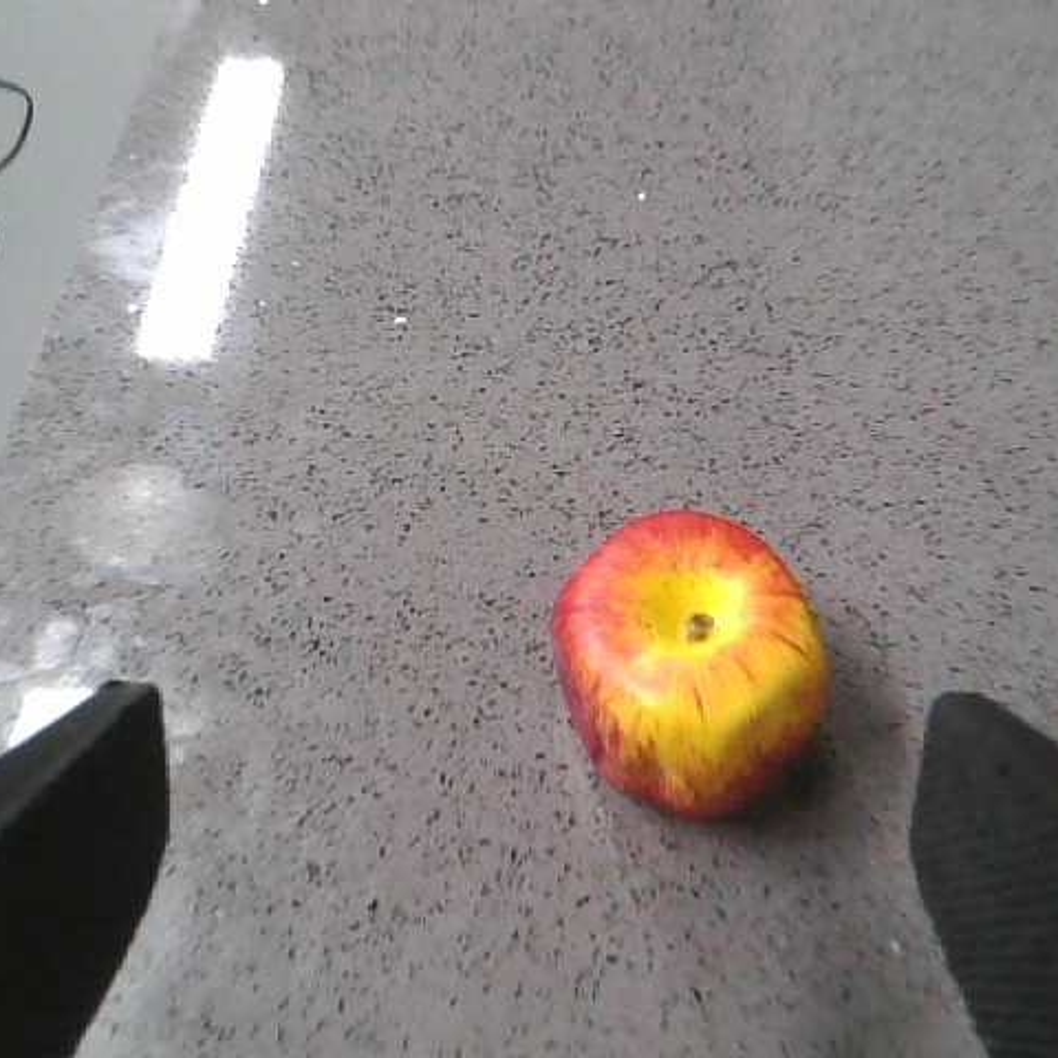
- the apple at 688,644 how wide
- 7.2 cm
